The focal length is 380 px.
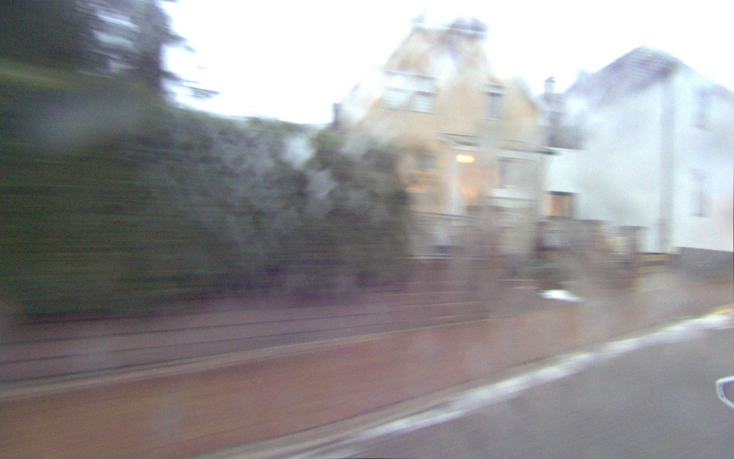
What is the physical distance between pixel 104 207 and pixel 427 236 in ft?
13.0

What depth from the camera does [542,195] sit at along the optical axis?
13.9 meters

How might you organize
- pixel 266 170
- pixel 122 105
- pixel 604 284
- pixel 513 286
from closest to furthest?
pixel 122 105 < pixel 266 170 < pixel 604 284 < pixel 513 286

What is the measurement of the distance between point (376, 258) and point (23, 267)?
10.8 feet

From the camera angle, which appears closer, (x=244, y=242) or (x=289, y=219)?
(x=244, y=242)

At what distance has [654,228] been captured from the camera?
435 inches

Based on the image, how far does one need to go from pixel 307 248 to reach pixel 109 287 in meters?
1.82

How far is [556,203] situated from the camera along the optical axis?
1420 centimetres

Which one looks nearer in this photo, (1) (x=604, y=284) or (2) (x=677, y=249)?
(1) (x=604, y=284)

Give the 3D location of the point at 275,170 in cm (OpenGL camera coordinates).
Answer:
(-100, 62, -399)

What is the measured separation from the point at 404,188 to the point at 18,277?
381 cm

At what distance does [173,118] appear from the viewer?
11.2 ft

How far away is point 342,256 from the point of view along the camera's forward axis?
172 inches

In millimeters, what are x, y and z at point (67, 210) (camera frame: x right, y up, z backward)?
(-2381, 167, -2969)

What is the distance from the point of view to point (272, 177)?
13.1 ft

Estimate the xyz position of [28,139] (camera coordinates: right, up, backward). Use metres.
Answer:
(-2.60, 0.68, -2.86)

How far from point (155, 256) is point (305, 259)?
1461mm

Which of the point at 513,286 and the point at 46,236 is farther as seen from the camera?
the point at 513,286

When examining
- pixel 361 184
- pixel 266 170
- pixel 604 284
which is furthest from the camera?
pixel 604 284

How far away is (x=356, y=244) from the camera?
4474 mm

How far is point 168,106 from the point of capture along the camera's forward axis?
11.4ft

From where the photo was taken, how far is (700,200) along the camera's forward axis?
37.7ft

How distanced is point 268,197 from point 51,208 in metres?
1.74
